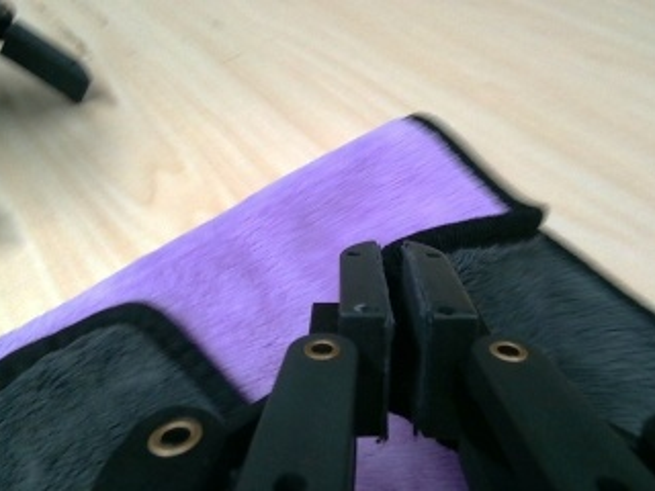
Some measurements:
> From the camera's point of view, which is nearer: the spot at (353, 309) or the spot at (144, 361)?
spot at (353, 309)
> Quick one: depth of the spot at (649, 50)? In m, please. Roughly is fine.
0.26
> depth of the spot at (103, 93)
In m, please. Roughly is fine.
0.26
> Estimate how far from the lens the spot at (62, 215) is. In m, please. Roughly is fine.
0.21
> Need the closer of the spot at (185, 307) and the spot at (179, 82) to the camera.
spot at (185, 307)
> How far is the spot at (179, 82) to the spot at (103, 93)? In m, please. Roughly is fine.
0.04
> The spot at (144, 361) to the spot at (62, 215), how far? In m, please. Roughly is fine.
0.10
